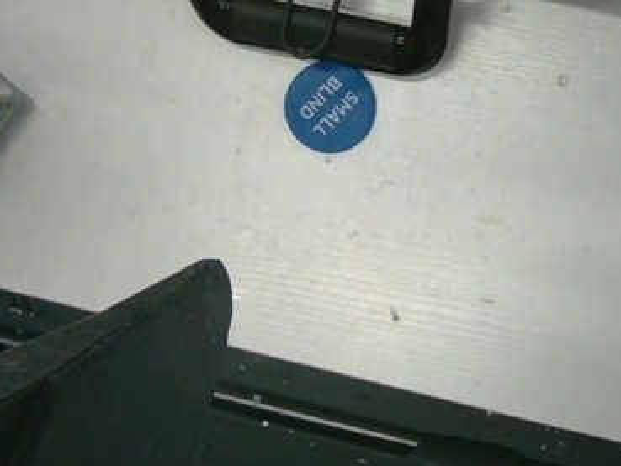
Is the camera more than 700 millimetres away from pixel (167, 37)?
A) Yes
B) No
B
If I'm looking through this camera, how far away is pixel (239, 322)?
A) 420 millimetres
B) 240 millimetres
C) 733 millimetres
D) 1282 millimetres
A
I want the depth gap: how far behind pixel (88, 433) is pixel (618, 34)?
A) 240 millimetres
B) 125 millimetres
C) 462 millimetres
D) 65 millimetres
A
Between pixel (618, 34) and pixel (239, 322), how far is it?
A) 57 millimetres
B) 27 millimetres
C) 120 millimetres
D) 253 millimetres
D
